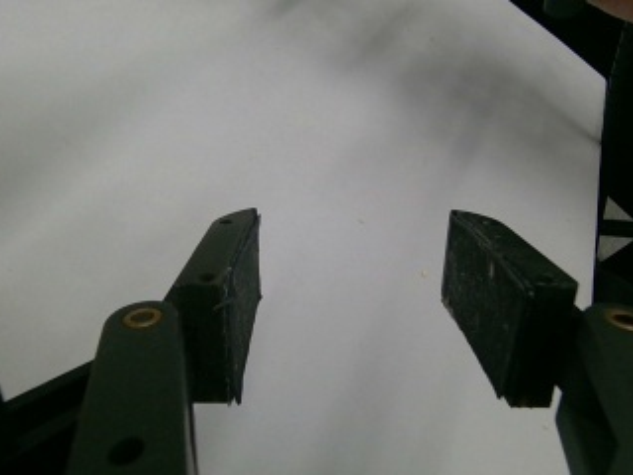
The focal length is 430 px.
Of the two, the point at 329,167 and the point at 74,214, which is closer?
the point at 74,214

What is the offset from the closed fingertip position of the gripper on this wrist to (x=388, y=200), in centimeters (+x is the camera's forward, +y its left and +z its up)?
(12.8, -3.2, 2.2)

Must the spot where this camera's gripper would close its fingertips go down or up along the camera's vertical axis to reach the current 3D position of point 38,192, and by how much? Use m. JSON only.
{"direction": "up", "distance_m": 0.019}

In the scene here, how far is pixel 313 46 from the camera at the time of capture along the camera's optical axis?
272 millimetres

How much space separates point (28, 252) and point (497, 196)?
261mm

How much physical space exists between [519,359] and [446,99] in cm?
26.6

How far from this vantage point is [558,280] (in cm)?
7.3

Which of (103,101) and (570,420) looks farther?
(103,101)

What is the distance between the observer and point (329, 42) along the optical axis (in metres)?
0.281

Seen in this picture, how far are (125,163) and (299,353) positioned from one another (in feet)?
0.361

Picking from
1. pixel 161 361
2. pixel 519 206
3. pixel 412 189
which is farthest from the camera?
pixel 519 206

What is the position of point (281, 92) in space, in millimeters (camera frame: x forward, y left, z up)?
(242, 20, 82)

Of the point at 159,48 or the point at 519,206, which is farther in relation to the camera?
the point at 519,206

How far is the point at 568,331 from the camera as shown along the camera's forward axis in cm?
7.4

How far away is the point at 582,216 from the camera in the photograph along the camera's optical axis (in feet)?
1.034

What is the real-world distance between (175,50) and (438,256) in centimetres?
17.8

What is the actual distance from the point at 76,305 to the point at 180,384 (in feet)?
0.379

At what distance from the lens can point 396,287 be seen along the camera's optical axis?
0.707ft

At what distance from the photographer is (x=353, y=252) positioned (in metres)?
0.214

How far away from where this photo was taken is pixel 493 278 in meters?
0.085

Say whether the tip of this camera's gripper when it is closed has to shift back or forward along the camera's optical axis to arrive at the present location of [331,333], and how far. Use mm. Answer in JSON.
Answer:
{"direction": "forward", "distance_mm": 78}

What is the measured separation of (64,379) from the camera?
2.71 inches

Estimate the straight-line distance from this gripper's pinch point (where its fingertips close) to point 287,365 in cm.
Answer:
8.3

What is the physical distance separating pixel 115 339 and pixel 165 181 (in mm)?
133

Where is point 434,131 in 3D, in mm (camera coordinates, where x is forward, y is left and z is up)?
(285, -78, 70)

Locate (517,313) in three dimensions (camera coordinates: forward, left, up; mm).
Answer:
(75, -35, -13)

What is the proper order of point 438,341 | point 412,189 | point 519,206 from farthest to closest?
point 519,206 > point 412,189 > point 438,341
